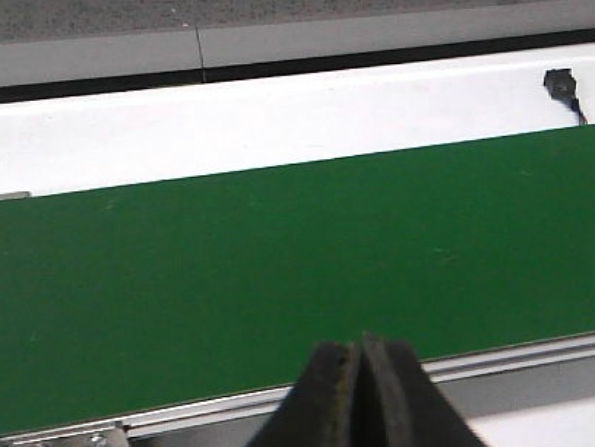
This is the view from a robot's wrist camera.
**Please identify which of the surface at (462, 428) and the surface at (143, 138) is nearest the camera. Use a full sentence.**
Of the surface at (143, 138) and the surface at (462, 428), the one nearer the lens is the surface at (462, 428).

**Does the camera see the surface at (392, 124) at a greater distance than the surface at (62, 240)? Write 1 for yes and 0 for no.**
1

**From where this photo was taken, how far away is the surface at (243, 364) in mm? Use a full sentence.**
The surface at (243, 364) has a depth from the camera of 350 mm.

**Does the camera see the surface at (54, 279) from a shorter distance than the surface at (470, 76)? Write 1 for yes and 0 for no.**
1

